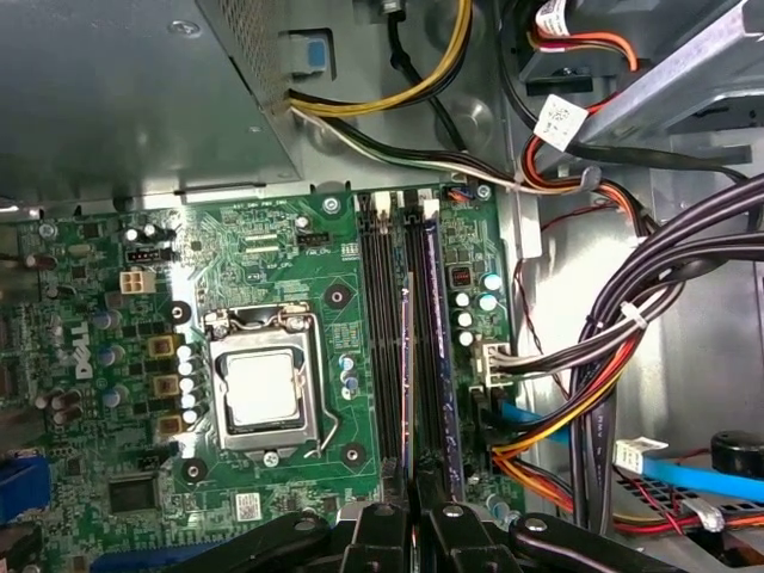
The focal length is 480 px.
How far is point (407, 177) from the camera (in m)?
0.232
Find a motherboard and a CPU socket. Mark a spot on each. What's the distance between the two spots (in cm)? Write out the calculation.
Motherboard: at (205, 357), depth ≈ 21.9 cm
CPU socket: at (266, 358), depth ≈ 21.7 cm
Difference across the image ≈ 2.9 cm
Depth difference = 21.9 - 21.7 = 0.2 cm
Total distance = sqrt(difference across the image^2 + depth difference^2) = sqrt(2.9^2 + 0.2^2) = 2.9 cm
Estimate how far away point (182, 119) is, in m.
0.143
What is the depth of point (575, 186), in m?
0.204
